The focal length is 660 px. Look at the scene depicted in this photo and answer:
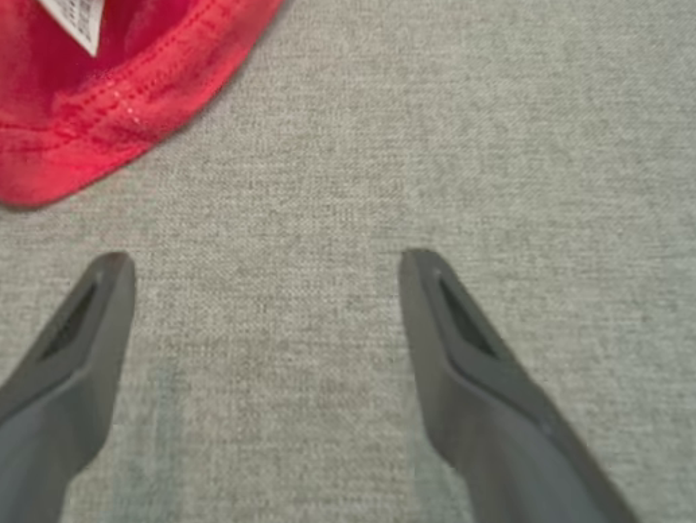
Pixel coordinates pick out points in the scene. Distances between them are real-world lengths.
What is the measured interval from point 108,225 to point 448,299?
0.079 metres

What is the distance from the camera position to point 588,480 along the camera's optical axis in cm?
7.4

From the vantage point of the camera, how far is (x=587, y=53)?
0.581 feet

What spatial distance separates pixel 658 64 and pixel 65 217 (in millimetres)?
150

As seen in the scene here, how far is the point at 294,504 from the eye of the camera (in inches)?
4.46

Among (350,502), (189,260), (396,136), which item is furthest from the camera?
(396,136)

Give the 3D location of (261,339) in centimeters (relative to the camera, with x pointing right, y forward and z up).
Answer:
(-1.7, 12.8, -1.5)

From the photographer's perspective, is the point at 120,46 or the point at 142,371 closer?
the point at 142,371

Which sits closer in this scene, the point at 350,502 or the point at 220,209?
the point at 350,502

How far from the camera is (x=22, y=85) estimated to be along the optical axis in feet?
0.441

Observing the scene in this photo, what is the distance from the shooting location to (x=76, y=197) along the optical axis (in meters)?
0.144

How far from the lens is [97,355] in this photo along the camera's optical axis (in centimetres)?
8.3

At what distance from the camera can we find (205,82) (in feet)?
0.518

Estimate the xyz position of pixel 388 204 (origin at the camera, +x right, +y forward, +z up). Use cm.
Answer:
(0.9, 14.6, 1.2)

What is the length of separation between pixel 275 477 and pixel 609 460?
56mm

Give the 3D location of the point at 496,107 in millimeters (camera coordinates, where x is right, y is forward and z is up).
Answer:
(35, 165, 37)

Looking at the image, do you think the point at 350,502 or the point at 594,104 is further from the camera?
the point at 594,104

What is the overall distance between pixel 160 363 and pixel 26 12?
81 mm

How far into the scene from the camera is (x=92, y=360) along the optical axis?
8.1cm

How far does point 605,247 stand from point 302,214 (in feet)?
0.202

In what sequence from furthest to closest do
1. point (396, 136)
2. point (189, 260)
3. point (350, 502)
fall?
point (396, 136)
point (189, 260)
point (350, 502)

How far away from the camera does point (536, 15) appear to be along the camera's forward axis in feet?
0.611

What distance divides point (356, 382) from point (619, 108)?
0.095 metres
